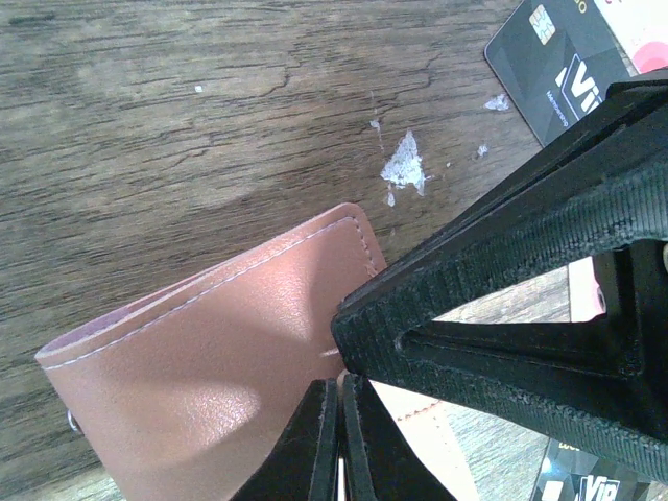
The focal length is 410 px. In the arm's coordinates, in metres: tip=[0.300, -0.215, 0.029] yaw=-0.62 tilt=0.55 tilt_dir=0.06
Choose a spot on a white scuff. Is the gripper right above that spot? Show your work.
White scuff: at (402, 171)
Spot straight below the gripper: (306, 370)
Error right in the image ≈ 0.031 m
Error up in the image ≈ 0.056 m
Image right, in the arm's axes = (cos(yaw), sin(yaw)) = (cos(-0.62), sin(-0.62)) = (0.814, -0.581)
Image up, in the arm's axes = (-sin(yaw), cos(yaw)) = (0.581, 0.814)
Move = error right × image right + error up × image up = 0.031 × (0.814, -0.581) + 0.056 × (0.581, 0.814) = (0.058, 0.028) m
New position = tip + move = (0.300, -0.215) + (0.058, 0.028) = (0.358, -0.187) m
Length of the move = √(0.058² + 0.028²) = 0.064 m
Lined up (within 0.02 m)? 0.064 ≥ 0.02, so no
